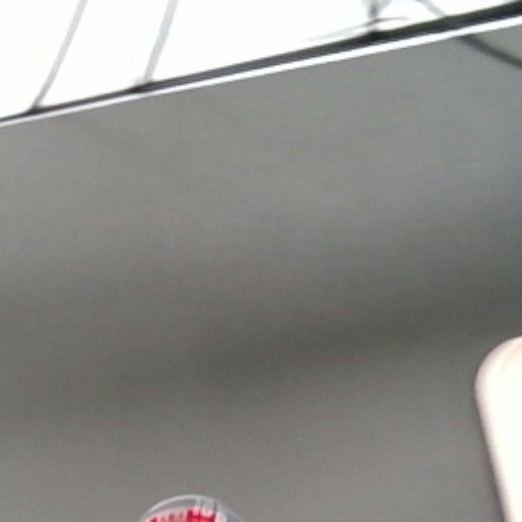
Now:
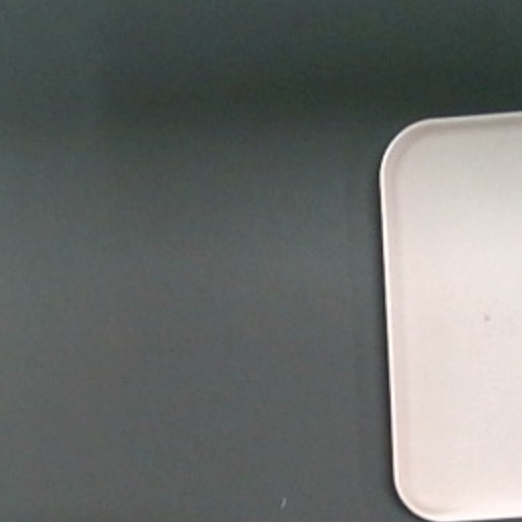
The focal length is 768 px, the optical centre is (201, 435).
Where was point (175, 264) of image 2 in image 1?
[316, 505]
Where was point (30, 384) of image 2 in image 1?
out of view
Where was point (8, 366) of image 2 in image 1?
out of view
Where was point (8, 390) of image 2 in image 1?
out of view
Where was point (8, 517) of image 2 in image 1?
out of view
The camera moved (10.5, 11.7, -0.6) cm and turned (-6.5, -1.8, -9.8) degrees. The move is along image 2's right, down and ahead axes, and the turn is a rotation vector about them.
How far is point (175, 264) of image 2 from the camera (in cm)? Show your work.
Same point in image 1: (316, 505)
Lens distortion: small
Corrected for the turn = (316, 505) rotated by (6.5, 1.8, 9.8) degrees = (334, 439)
Parallax in y = 439 − 264 = 175 px
Pixels from centre = 439 − 435 = 4 px
Depth = (focal length × move down − pixels from centre × move ahead) / parallax = (768 × 11.7 − 4 × (-0.6)) / 175 = (8985.6 − (-2.4)) / 175 = 8988 / 175 = 51.4 cm
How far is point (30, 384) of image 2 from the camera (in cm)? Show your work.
Same point in image 1: out of view, so can't triangulate
Estimated depth ≈ 52.8 cm
